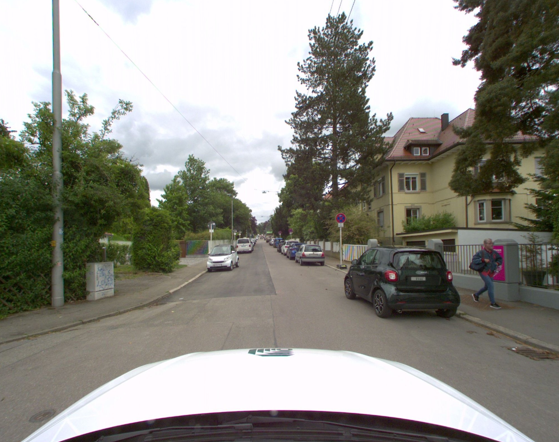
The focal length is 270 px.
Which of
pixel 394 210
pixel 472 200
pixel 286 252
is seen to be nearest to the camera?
pixel 472 200

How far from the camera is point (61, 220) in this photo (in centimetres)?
703

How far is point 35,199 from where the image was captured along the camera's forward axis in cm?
656

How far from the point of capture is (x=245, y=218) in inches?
2190

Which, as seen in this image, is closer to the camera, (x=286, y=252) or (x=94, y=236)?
(x=94, y=236)

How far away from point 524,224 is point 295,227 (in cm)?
2372

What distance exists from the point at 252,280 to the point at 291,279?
1645mm

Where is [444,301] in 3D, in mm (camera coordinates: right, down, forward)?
(3251, 1578, 5404)

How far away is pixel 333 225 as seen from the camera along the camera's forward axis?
2295 cm

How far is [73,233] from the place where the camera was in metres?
7.28

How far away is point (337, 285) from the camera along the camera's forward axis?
9810 mm

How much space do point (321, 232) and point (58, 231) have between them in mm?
21758

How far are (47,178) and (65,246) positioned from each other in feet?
5.88

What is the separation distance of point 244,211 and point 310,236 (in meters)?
21.3

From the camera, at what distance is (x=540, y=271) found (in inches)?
357

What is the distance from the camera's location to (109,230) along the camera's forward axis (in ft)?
30.7

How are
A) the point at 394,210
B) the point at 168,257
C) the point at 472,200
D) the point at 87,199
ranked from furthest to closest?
the point at 394,210 > the point at 472,200 > the point at 168,257 > the point at 87,199

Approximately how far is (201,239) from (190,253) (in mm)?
1819

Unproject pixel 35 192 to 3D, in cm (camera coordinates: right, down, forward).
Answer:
(-599, -69, 644)

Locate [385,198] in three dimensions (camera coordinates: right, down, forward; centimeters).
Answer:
(1023, -211, 2729)

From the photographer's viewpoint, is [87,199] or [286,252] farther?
[286,252]

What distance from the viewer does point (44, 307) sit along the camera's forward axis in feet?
20.7

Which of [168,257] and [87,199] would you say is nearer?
[87,199]
